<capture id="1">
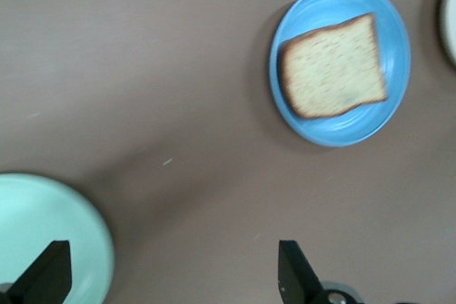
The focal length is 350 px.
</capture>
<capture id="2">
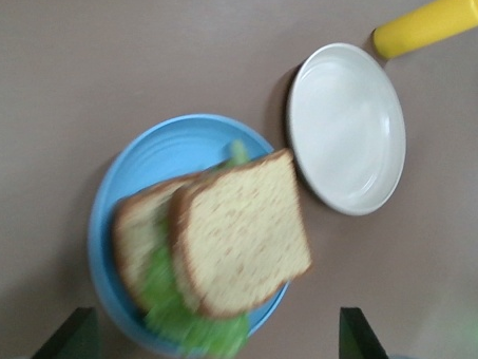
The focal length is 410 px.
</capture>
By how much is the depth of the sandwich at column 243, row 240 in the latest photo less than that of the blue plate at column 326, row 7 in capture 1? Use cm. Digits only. 11.4
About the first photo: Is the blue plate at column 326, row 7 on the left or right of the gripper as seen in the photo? right
